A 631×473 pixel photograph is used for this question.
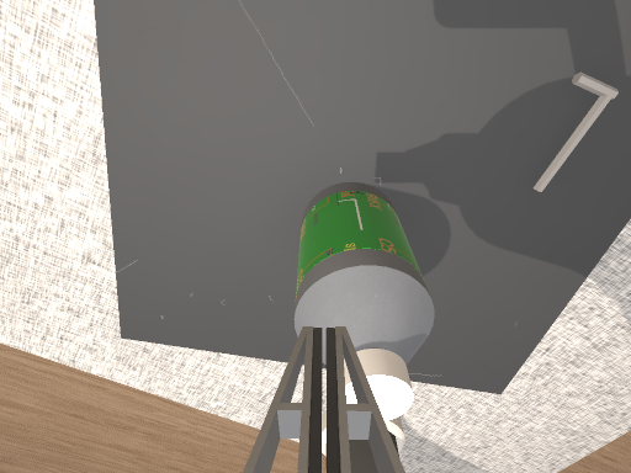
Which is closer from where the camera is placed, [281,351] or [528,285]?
[528,285]

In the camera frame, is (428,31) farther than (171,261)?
No

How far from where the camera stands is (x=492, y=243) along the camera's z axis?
27.6 centimetres

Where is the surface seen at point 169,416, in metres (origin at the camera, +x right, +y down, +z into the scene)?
(-0.590, 0.730, 1.478)

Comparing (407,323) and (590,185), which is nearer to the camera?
(407,323)

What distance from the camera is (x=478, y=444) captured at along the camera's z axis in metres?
0.414

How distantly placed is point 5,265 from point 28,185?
8.2 centimetres

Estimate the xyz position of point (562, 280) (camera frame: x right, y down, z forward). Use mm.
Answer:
(198, 35, 293)

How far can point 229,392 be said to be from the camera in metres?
0.369

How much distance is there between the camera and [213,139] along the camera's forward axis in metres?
0.237

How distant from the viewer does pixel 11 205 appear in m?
0.264

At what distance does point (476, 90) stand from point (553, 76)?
45mm

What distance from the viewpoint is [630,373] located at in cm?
35.3

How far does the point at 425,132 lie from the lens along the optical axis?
23.4 centimetres

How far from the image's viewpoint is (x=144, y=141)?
23.7 cm

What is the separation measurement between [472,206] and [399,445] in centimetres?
26.5

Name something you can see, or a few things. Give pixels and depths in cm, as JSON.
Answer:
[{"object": "hex key", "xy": [584, 125], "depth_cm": 22.6}, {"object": "bottle", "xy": [364, 287], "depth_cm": 16.2}]

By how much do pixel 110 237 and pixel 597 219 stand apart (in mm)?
360
